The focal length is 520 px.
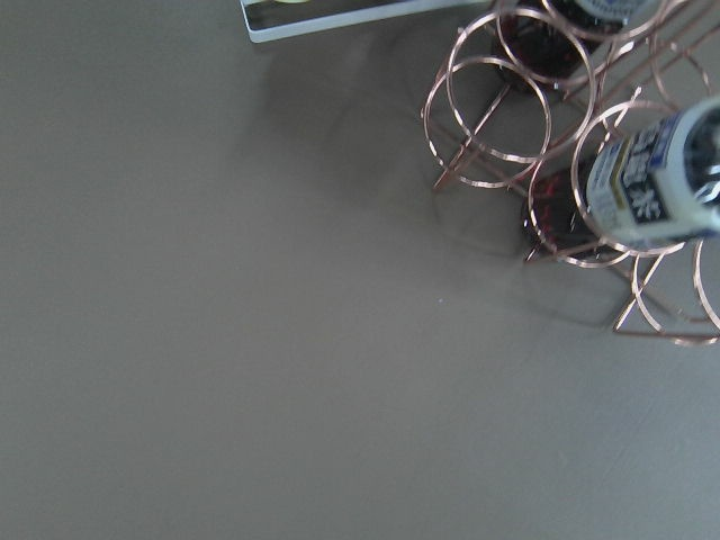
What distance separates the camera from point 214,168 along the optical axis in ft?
1.21

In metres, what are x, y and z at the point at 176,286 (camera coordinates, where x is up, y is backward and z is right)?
(-0.009, -0.363, -0.128)

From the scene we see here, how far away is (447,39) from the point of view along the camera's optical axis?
38.0cm

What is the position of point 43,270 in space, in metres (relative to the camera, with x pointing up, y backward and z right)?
(0.002, -0.360, -0.219)

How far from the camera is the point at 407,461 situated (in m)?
0.36

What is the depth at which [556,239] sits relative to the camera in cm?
34.4

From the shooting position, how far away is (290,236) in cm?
36.8

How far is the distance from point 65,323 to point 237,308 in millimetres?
118

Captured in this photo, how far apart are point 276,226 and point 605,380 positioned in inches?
10.11

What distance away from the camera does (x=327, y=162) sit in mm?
372

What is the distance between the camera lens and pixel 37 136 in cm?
36.6

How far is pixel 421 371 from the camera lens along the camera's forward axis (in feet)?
1.20

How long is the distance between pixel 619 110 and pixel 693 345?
0.582 feet

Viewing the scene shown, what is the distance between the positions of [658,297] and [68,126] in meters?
0.44

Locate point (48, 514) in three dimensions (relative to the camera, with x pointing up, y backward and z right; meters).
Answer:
(-0.163, -0.351, -0.210)

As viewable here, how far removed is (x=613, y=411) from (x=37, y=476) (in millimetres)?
400

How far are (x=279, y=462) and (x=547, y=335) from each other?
0.21 meters

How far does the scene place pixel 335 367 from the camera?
364 millimetres
